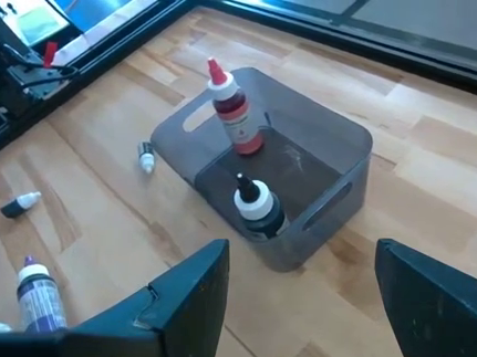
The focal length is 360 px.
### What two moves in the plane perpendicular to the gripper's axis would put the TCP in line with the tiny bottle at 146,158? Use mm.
Shift 176mm to the left and 59mm down.

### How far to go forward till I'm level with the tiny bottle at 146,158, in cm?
35cm along the approach axis.

